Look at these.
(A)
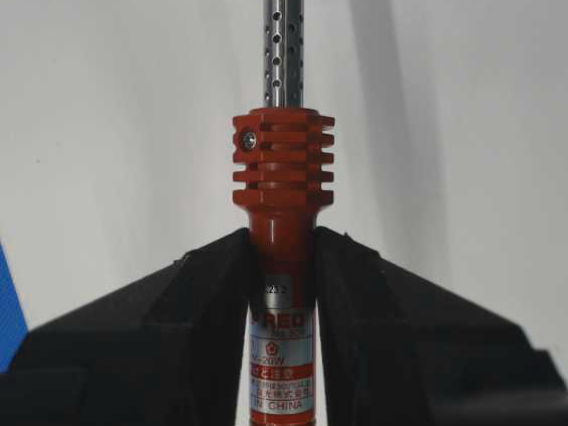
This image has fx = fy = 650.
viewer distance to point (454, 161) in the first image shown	22.6 centimetres.
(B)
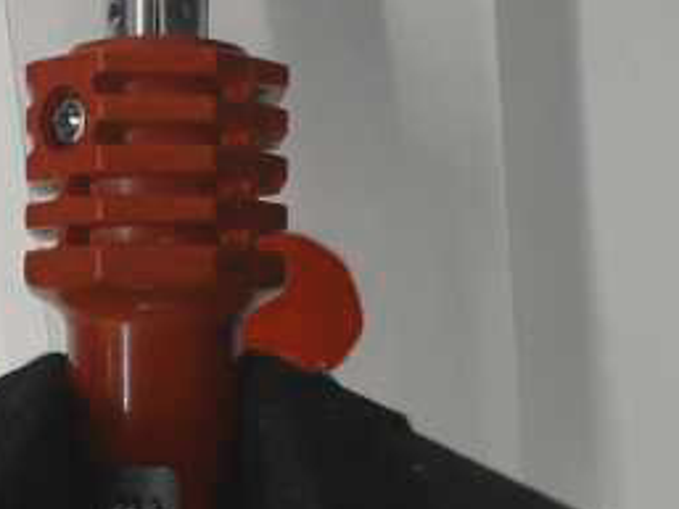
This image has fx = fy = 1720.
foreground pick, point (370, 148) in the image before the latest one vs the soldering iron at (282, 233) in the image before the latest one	The soldering iron at (282, 233) in the image before the latest one.
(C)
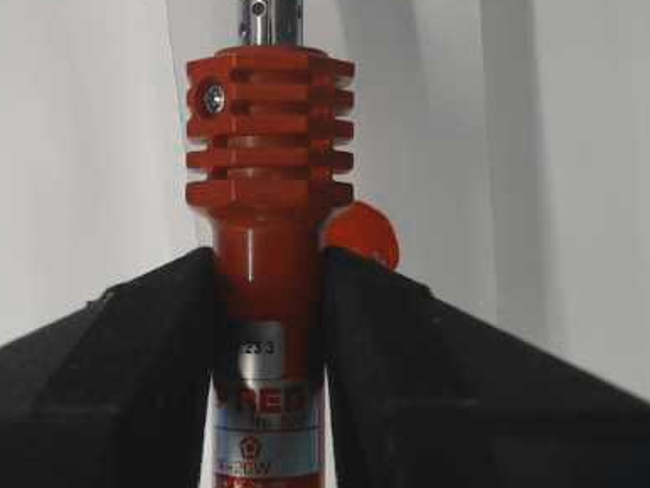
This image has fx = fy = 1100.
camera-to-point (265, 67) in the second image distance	16.0 centimetres.
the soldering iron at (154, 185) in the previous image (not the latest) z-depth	15.3 centimetres.
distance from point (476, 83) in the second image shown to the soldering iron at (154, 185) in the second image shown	6.9 centimetres.
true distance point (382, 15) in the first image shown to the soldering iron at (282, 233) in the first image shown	9.3 centimetres.
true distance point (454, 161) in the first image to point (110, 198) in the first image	11.9 centimetres.
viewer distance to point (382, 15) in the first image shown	21.0 centimetres.
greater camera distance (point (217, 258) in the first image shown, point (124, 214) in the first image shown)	Point (124, 214) in the first image shown.
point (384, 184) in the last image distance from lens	20.8 centimetres.
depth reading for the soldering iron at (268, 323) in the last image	15.4 centimetres.
